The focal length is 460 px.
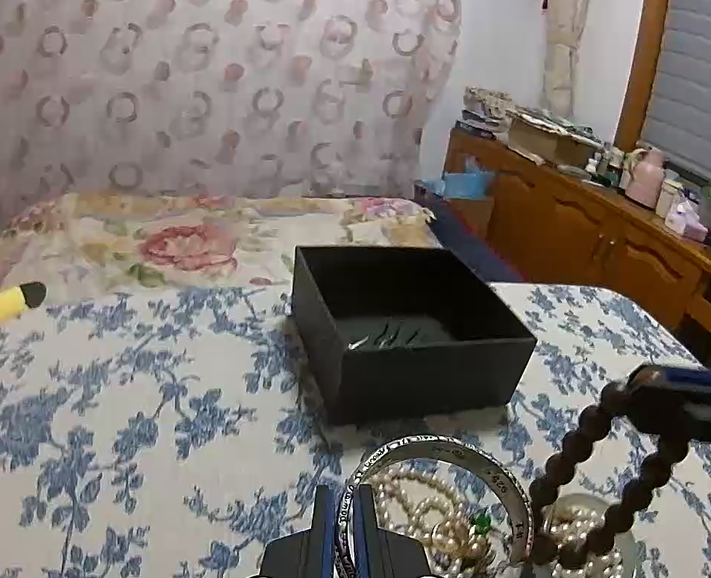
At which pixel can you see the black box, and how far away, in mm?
(420, 391), 260 mm

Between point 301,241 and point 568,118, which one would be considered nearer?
point 301,241

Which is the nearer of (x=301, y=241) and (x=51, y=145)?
(x=301, y=241)

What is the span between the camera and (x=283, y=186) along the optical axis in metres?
2.181

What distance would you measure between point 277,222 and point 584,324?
3.321 ft

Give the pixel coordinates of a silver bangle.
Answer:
(448, 456)

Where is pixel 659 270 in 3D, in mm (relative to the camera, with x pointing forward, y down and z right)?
(1256, -111, 978)

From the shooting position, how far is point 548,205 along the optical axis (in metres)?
1.729

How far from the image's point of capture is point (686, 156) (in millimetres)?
1524

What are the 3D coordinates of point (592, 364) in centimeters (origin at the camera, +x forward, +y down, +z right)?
(36.4, 5.8, 20.9)

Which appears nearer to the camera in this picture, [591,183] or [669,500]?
[669,500]

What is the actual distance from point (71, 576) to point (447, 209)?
5.244 ft

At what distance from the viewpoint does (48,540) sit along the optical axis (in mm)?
157

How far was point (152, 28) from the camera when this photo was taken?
160.9 cm

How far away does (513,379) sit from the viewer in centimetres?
28.1

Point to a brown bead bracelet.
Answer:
(568, 467)

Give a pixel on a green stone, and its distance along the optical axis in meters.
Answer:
(478, 523), 0.201 meters

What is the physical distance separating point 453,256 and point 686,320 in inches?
49.95

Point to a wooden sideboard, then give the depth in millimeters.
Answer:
(607,227), 1463 millimeters

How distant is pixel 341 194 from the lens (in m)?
2.286

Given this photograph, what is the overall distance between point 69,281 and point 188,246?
0.326 m

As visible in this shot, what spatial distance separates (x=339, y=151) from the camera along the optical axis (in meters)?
2.177
